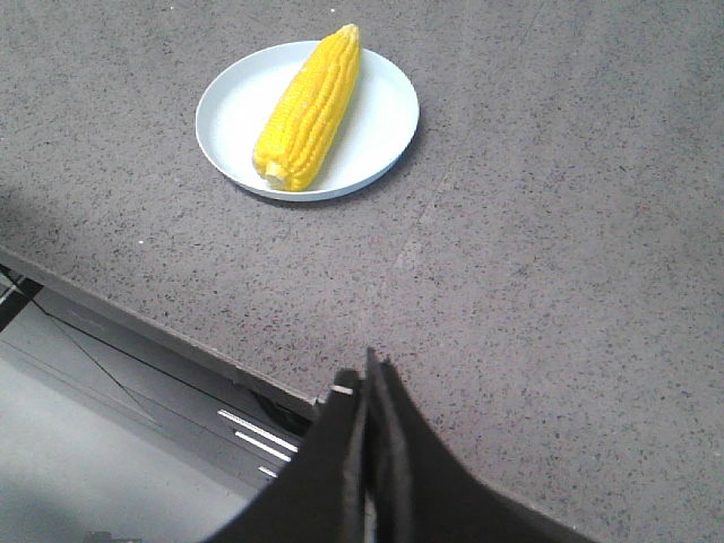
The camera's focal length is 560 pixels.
Using the wrist camera's axes, express the position of the plate at (234, 108) relative to the corn at (298, 135) as left/right, up/down and forward/back distances. Use cm.
Left by 6.3cm; up by 4.0cm; forward by 7.7cm

Is the corn too wide for the robot's fingers, which open to 10cm?
No

